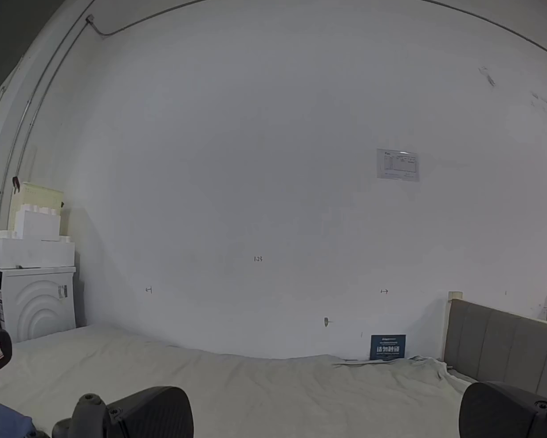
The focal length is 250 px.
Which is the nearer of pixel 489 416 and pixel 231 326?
pixel 489 416

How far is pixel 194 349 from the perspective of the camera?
3.599ft

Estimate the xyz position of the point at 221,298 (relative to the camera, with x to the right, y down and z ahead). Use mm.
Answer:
(-269, 382, 1197)

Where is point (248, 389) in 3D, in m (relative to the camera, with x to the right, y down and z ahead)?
(-0.110, 0.558, 0.717)

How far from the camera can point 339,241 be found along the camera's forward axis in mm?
1138

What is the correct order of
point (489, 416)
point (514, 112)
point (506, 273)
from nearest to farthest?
point (489, 416), point (506, 273), point (514, 112)

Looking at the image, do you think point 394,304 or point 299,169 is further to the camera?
point 299,169

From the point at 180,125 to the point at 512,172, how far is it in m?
1.985

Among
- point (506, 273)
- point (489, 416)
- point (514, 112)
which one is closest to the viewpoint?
point (489, 416)

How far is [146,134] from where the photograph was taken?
1.483 meters

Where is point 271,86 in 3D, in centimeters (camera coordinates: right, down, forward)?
(-4.5, -76.8, 136.6)

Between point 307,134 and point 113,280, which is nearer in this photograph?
point 307,134

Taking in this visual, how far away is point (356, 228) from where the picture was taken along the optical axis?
44.62 inches

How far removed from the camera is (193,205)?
131.8 centimetres

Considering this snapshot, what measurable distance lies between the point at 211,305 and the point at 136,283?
506 mm

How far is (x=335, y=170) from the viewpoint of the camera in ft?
3.946

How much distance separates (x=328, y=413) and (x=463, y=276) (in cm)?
95.7

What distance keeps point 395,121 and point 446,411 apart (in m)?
1.325

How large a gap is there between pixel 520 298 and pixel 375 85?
148.6cm

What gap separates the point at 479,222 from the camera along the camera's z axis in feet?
3.311

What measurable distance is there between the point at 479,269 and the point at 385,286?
53.9 centimetres

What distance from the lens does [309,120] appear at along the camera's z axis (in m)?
1.278

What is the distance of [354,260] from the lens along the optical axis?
1.109 meters
